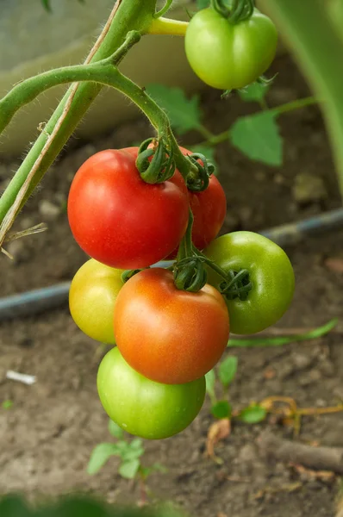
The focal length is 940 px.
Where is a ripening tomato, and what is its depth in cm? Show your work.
Position in the image: (125, 212)
Edges: (72, 181), (178, 242)
Size in pixels = √((178 - 72)² + (242 - 181)²) = 122 px
Physical size ≈ 6.7 cm
Distance from the camera = focal length · physical size / size in pixels = 940 · 6.7 / 122 = 51.6 cm
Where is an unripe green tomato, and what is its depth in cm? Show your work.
Position in the image: (146, 400)
Edges: (97, 381), (195, 417)
Size in pixels = √((195 - 97)² + (417 - 381)²) = 104 px
Physical size ≈ 6.5 cm
Distance from the camera = focal length · physical size / size in pixels = 940 · 6.5 / 104 = 58.8 cm
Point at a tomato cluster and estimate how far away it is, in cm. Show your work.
Position in the image: (156, 297)
Edges: (135, 147), (184, 426)
Size in pixels = √((184 - 135)² + (426 - 147)²) = 283 px
Physical size ≈ 16.5 cm
Distance from the camera = focal length · physical size / size in pixels = 940 · 16.5 / 283 = 54.8 cm
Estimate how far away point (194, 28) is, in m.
0.650
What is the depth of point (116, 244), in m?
0.520
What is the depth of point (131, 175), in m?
0.518
